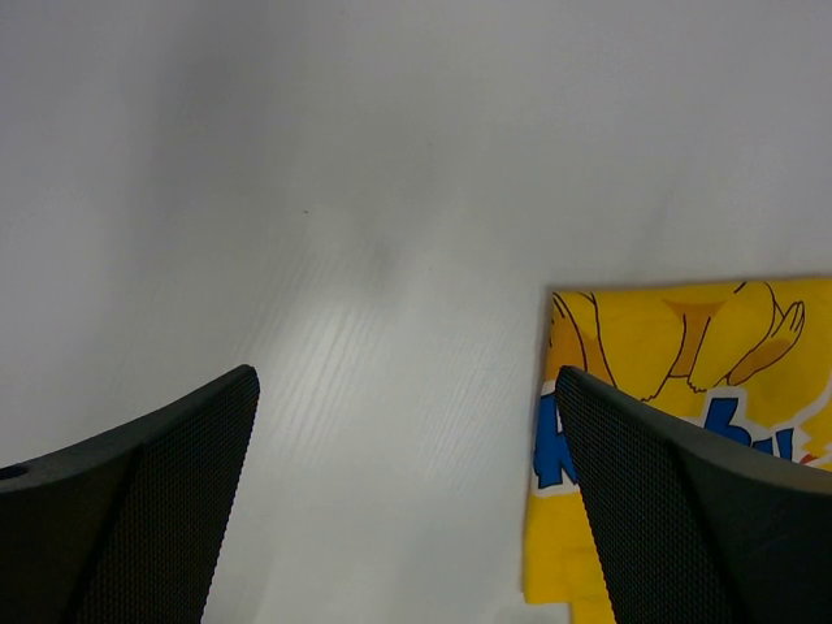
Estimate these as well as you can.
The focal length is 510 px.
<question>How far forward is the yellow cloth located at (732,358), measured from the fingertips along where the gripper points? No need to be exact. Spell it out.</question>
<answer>One hundred twenty-nine millimetres.</answer>
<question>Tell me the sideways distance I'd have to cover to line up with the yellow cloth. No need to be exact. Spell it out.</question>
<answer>Right by two hundred thirty-five millimetres.</answer>
